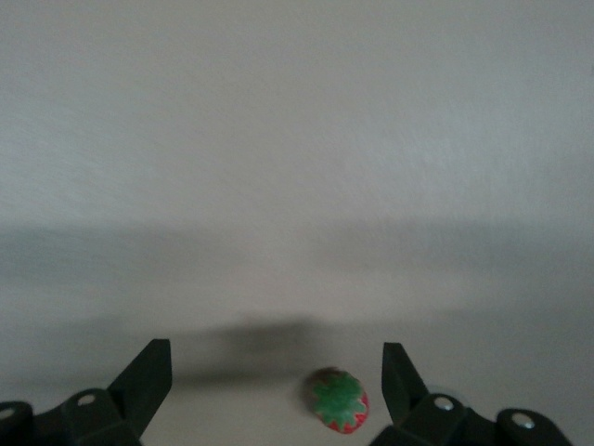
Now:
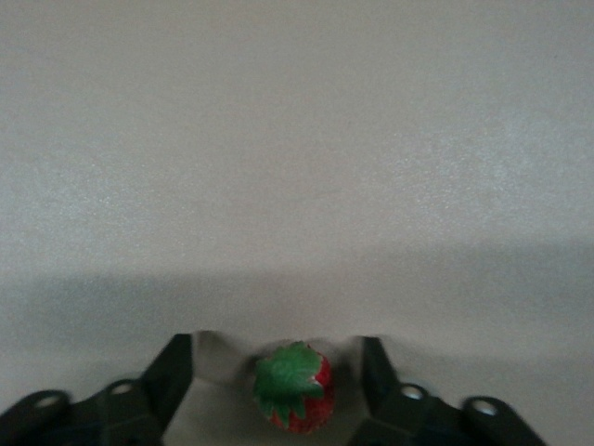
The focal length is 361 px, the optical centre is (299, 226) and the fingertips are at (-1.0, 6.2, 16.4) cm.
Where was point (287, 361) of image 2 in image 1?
[341, 388]
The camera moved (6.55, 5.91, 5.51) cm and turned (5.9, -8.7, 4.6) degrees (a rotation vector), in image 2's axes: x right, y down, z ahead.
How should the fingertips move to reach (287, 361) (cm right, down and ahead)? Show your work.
In image 1: (341, 388)
Lens distortion: small
With the camera's turn undone = (341, 388) rotated by (-5.9, 8.7, -4.6) degrees = (418, 435)
Shift in x = 418 - 287 = 131 px
Pixels from centre = 418 - 299 = 119 px
Depth = (focal length × move right - pixels from centre × move ahead) / shift = (361 × 6.55 - 119 × 5.51) / 131 = (2364.55 - 655.69) / 131 = 1708.86 / 131 = 13.0 cm
Right of the camera = (x - centre x) × depth / focal length = (287 - 299) × 13.0 / 361 = -0.4 cm
Down from the camera = (y - centre y) × depth / focal length = (361 - 226) × 13.0 / 361 = 4.9 cm
Offset = (right, down, depth) - fingertips = (-0.4, 4.9, 13.0) - (-1.0, 6.2, 16.4) = (0.6, -1.3, -3.4) cm
Between the fingers? maybe
